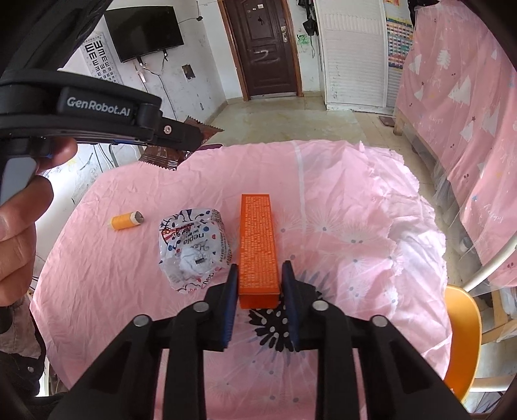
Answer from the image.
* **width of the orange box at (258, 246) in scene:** 2.4 centimeters
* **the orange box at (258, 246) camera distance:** 12.9 centimeters
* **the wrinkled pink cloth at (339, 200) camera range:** 17.3 centimeters
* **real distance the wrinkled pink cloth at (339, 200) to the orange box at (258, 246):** 9.4 centimeters
